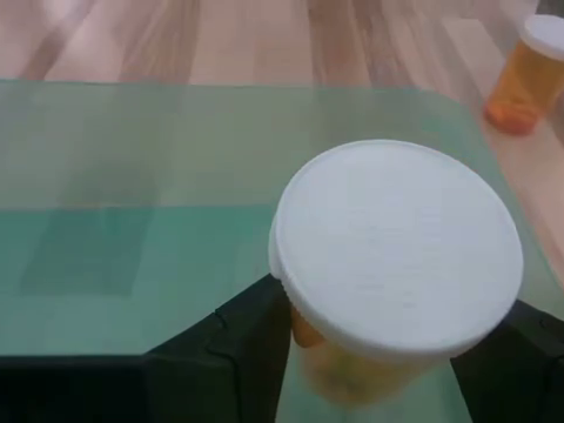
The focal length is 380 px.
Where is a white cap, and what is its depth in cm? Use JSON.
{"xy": [396, 260], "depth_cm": 7.2}
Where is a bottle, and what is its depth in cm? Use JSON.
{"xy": [556, 46], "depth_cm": 22.0}
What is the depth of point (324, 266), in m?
0.071
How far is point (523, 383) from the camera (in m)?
0.064
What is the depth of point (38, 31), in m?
0.280
